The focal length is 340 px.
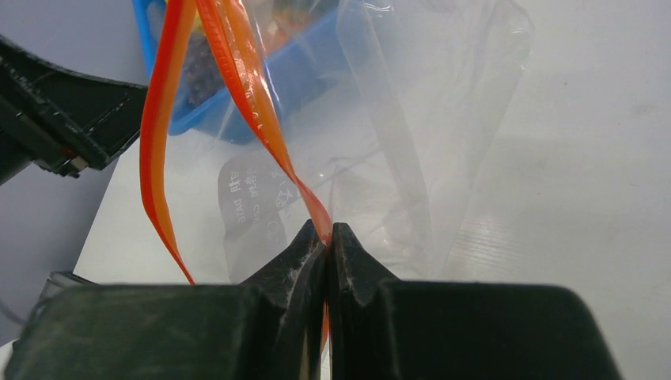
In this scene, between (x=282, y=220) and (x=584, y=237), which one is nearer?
(x=584, y=237)

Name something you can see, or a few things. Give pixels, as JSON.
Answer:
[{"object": "zipper", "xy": [269, 127]}, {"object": "bag", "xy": [427, 119]}]

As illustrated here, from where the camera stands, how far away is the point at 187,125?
41.0 centimetres

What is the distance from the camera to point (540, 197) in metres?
0.350

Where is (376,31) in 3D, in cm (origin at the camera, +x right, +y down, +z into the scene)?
(5.6, -20.3, 44.0)

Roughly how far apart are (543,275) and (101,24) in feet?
2.592

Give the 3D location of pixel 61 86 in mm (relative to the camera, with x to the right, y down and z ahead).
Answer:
(-176, -66, 218)

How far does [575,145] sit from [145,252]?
608 millimetres

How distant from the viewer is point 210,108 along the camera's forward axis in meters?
0.405

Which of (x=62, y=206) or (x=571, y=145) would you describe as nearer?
(x=571, y=145)

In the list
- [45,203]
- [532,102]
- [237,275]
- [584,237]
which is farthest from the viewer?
[45,203]

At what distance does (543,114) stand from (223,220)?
0.418 m

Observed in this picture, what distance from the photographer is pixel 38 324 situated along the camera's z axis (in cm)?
3.2

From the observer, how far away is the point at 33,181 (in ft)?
1.872

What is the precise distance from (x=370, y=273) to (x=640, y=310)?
338 mm

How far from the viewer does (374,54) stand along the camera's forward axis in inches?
17.08

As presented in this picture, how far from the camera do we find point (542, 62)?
0.391 metres

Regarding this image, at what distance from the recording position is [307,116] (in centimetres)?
45.4
